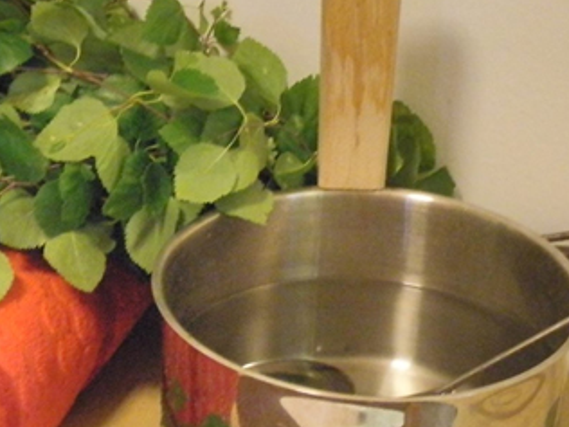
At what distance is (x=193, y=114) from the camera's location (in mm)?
608

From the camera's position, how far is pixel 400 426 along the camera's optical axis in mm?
487

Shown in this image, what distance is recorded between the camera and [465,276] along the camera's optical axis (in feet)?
2.13

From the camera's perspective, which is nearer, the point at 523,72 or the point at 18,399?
the point at 18,399

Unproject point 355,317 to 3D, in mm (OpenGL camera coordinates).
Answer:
(37, -55, -676)

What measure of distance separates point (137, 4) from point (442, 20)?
17 centimetres

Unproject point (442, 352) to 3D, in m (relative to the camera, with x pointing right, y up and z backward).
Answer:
(0.08, -0.07, -0.67)

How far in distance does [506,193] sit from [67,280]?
0.83ft

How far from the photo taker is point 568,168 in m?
0.69

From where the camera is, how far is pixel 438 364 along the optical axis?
2.20 feet

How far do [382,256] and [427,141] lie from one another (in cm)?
7

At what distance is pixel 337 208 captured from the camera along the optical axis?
0.65 metres

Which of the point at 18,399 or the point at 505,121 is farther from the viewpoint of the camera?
the point at 505,121

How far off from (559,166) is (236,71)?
0.19m

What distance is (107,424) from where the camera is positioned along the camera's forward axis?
67 cm

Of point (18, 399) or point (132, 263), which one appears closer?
point (18, 399)

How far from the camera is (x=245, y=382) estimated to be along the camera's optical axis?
496mm

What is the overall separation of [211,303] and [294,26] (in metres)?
0.17

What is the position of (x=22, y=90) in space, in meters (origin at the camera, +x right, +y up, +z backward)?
(-0.13, 0.06, -0.63)

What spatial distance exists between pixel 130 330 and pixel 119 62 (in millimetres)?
155

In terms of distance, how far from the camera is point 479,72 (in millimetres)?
681
